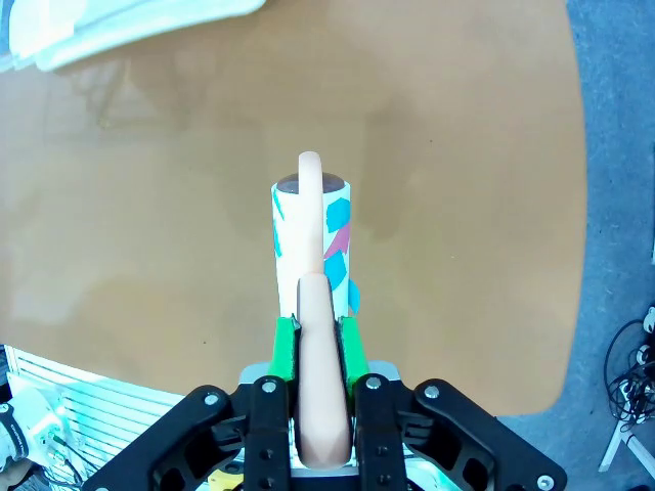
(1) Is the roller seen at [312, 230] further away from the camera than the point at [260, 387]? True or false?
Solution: true
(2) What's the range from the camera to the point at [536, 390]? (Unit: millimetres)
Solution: 400 mm
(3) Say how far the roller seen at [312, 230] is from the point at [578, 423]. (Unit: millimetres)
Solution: 1541 mm
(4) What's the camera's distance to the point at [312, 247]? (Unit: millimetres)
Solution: 189 mm
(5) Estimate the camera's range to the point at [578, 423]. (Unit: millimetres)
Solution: 1123 mm
